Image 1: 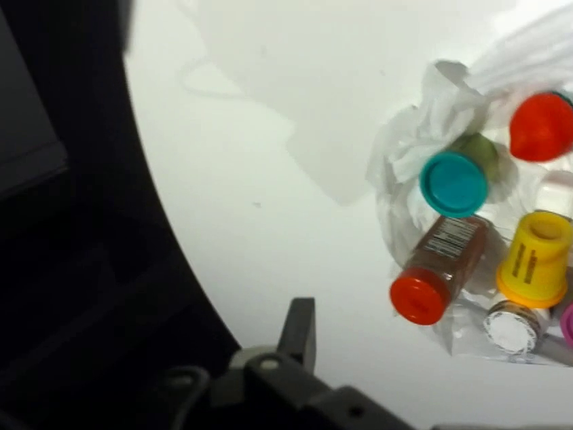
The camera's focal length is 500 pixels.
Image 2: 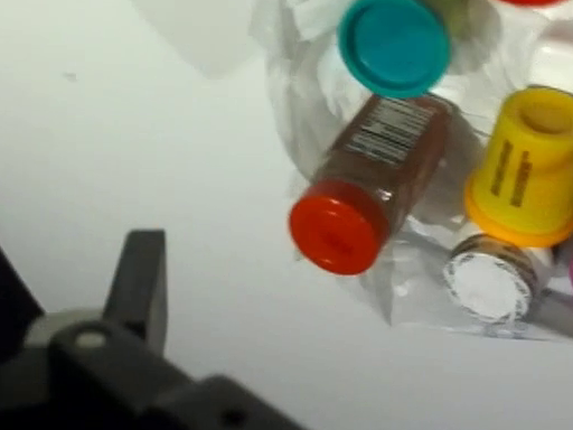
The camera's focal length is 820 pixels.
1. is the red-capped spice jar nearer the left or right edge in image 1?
Right.
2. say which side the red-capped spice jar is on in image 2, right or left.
Right.
